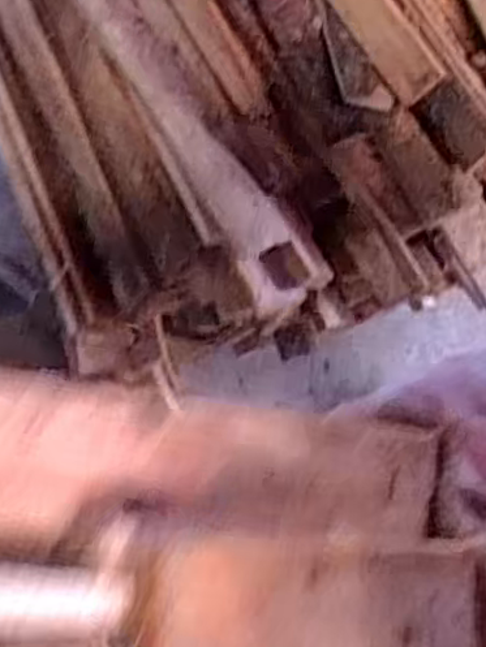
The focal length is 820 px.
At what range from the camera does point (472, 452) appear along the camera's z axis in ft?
1.381

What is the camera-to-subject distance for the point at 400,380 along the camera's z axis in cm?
132.1

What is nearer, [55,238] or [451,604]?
[451,604]

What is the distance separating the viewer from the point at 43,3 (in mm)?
932

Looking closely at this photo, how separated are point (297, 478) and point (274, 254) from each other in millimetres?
438

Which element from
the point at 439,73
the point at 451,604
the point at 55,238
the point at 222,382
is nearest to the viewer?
the point at 451,604

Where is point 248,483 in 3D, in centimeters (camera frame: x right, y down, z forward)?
(0.3, 7.0, 38.0)

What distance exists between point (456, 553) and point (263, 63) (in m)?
0.648

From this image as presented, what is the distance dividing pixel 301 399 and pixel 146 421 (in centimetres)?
97.2

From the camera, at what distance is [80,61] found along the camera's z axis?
0.910 meters

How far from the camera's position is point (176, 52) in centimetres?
86.3

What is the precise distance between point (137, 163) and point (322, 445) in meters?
0.532

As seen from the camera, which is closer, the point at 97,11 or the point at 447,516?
the point at 447,516

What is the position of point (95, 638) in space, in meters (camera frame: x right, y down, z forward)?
(-0.049, 0.104, 0.295)

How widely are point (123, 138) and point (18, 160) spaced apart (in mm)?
131

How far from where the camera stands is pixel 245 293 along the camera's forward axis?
0.814m

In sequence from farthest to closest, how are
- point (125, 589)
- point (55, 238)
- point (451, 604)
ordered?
point (55, 238)
point (451, 604)
point (125, 589)

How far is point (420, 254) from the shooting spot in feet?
3.074

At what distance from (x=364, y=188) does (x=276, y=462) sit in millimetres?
502

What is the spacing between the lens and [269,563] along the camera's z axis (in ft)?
1.084

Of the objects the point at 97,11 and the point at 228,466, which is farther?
the point at 97,11

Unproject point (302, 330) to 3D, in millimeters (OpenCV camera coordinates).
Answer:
(80, 8, 1106)

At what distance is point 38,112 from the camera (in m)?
0.922
